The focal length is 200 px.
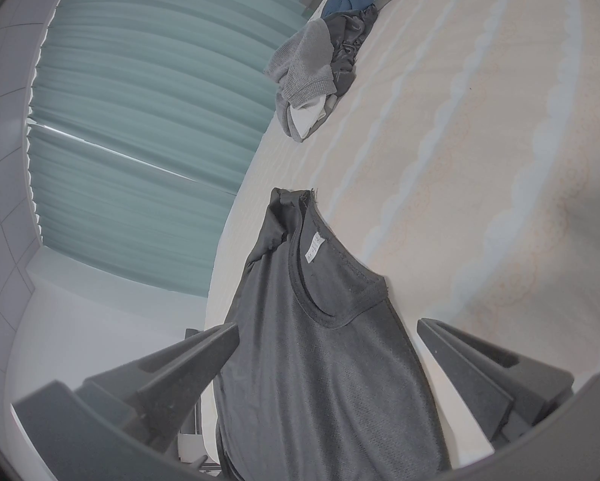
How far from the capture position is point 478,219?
0.256 feet

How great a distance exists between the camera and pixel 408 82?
5.51 inches

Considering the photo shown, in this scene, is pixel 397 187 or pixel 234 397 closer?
pixel 397 187

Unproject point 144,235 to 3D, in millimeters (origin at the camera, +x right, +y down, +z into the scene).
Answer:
(-1615, -25, 1766)

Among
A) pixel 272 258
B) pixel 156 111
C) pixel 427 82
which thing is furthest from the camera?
pixel 156 111

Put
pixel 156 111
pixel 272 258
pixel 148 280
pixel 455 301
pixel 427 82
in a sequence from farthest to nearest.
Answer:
1. pixel 148 280
2. pixel 156 111
3. pixel 272 258
4. pixel 427 82
5. pixel 455 301

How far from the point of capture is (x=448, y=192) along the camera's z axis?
0.097 meters

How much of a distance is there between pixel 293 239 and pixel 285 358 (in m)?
0.147

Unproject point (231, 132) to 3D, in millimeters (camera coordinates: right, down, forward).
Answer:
(-556, -829, 1372)

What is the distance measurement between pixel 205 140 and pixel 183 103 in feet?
1.092

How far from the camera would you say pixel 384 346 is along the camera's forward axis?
4.34 inches

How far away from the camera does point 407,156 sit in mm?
131

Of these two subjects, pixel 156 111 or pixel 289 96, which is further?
pixel 156 111

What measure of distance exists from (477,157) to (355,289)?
125 millimetres

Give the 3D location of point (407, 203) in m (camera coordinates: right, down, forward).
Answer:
(0.076, -0.026, 0.124)

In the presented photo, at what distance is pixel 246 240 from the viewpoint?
0.574 meters

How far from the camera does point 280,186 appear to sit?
0.409 m

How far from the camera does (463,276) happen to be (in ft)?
0.266

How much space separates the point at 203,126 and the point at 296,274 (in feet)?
5.169

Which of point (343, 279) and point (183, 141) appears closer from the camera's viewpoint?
point (343, 279)

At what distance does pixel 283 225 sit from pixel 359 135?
16.7cm

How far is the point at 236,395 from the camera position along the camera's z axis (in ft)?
1.080

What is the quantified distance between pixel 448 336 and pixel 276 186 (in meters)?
0.429
